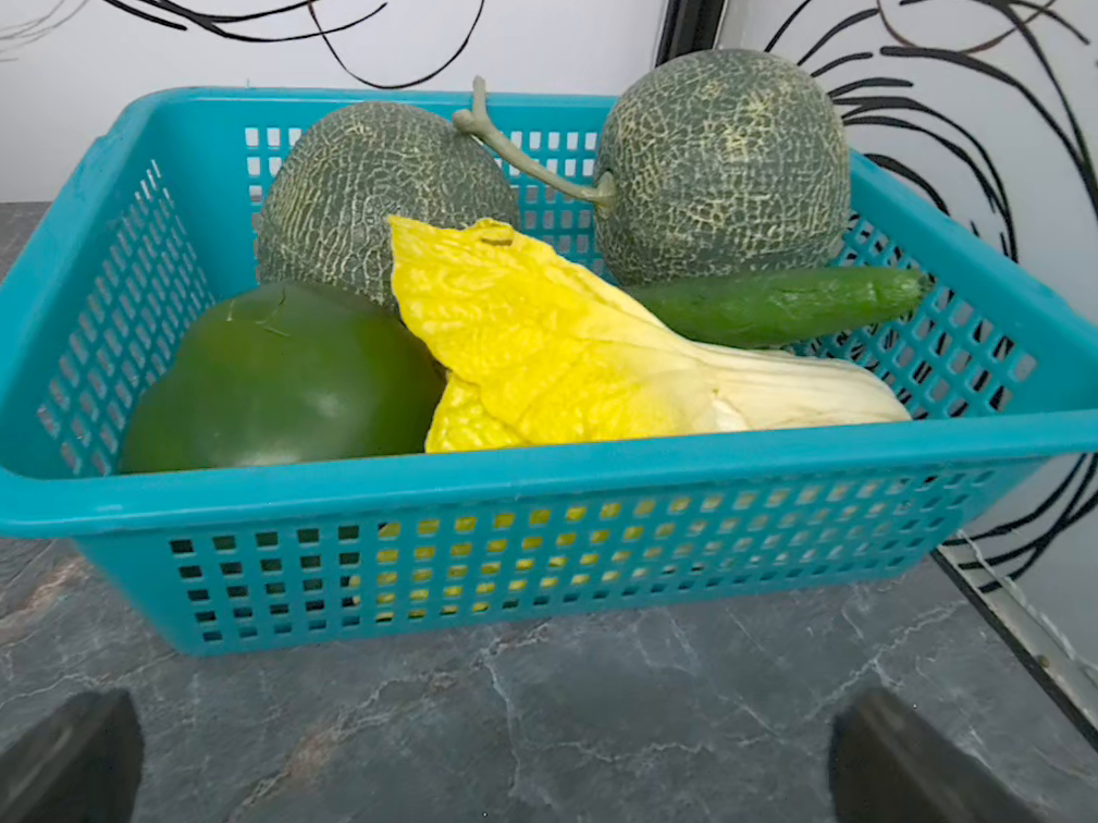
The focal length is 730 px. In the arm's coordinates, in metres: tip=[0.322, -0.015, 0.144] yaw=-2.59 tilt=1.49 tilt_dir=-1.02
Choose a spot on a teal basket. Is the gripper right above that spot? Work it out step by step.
Teal basket: pixel (590, 479)
Where the gripper would land: below the image
Error right in the image ≈ 0.025 m
Error up in the image ≈ 0.075 m
Image right, in the arm's axes = (cos(yaw), sin(yaw)) = (cos(-2.59), sin(-2.59)) = (-0.852, -0.524)
Image up, in the arm's axes = (-sin(yaw), cos(yaw)) = (0.524, -0.852)
Move = error right × image right + error up × image up = 0.025 × (-0.852, -0.524) + 0.075 × (0.524, -0.852) = (0.018, -0.077) m
Goal = tip + move = (0.322, -0.015) + (0.018, -0.077) = (0.340, -0.092) m
Distance to move = √(0.018² + (-0.077)²) = 0.079 m
Lined up (within 0.02 m)? 0.079 ≥ 0.02, so no
